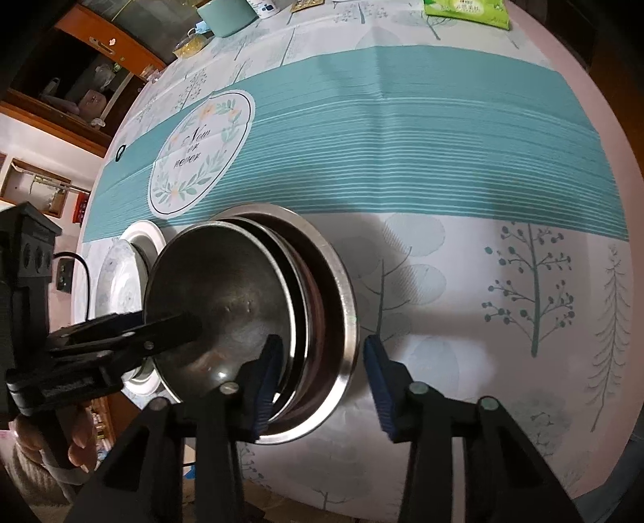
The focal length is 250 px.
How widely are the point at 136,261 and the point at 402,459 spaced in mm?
300

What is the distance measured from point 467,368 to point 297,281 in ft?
0.399

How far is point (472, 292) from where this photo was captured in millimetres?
137

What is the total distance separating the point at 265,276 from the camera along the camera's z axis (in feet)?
0.447

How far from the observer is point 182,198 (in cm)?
24.5

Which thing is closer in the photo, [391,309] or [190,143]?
[391,309]

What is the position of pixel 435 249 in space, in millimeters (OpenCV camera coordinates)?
(74, -18, 149)

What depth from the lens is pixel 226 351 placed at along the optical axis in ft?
0.477

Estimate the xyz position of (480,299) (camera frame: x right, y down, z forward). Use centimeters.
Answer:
(10.2, 1.5, 13.5)

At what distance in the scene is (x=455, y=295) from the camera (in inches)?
5.57

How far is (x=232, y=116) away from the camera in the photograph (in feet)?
0.791

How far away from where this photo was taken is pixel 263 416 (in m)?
0.069

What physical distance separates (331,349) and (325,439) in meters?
0.097

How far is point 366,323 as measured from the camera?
0.522 ft

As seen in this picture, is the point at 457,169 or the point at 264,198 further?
the point at 264,198

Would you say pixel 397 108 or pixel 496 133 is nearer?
pixel 496 133

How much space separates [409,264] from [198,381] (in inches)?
6.28
